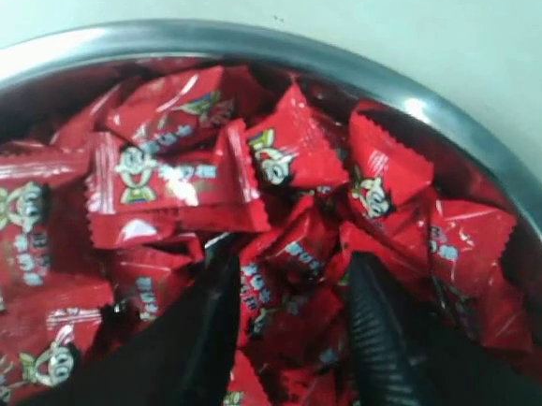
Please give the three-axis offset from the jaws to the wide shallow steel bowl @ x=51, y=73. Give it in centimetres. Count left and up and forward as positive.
+5.7, +5.3, +0.8
